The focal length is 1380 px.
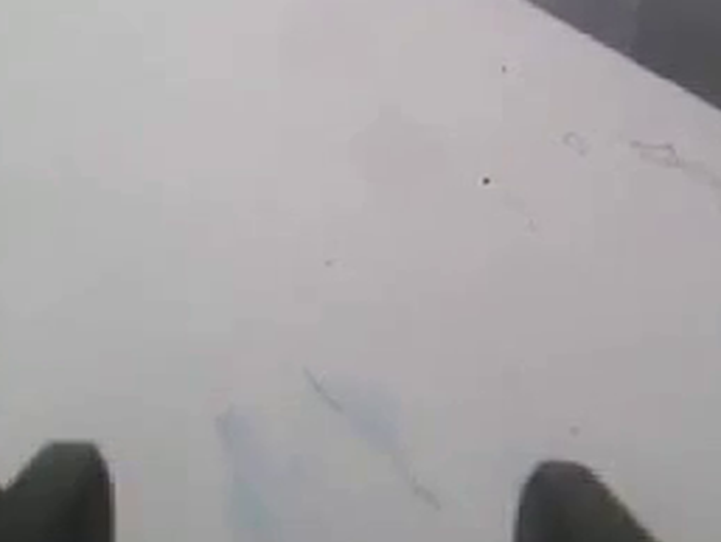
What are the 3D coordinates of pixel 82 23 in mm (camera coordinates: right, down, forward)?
(-98, -87, 481)

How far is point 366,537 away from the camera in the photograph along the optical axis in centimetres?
39.7

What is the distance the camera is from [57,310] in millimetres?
430

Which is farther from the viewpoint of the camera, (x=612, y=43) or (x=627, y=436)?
(x=612, y=43)

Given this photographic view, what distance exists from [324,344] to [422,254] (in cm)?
4.4

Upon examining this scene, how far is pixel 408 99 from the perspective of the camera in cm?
46.4

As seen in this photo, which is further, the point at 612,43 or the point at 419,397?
the point at 612,43

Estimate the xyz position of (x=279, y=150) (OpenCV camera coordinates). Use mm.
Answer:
(-27, -40, 455)

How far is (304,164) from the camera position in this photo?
45.3 cm

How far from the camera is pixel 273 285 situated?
43.3 centimetres

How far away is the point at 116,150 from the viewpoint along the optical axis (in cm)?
45.7

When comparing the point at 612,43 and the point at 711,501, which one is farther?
the point at 612,43

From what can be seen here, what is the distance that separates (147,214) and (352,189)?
0.067 meters

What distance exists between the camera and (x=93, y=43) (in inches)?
18.80

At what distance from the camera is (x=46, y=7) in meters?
0.485

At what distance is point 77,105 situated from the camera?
0.466m

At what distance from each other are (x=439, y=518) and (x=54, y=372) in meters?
0.124

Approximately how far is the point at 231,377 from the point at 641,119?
0.161 m

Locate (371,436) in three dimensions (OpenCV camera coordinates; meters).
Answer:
(0.003, 0.049, 0.411)

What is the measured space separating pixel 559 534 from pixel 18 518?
0.132 feet
